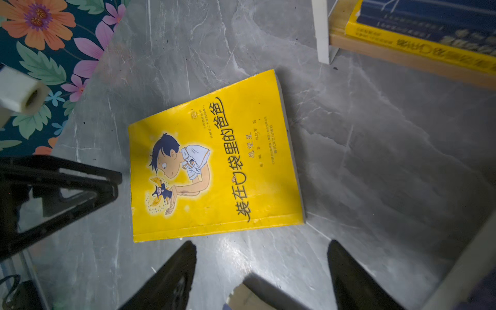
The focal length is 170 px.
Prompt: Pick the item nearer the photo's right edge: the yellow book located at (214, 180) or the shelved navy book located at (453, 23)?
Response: the shelved navy book

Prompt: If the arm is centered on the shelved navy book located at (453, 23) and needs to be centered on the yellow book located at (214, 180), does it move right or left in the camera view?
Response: left

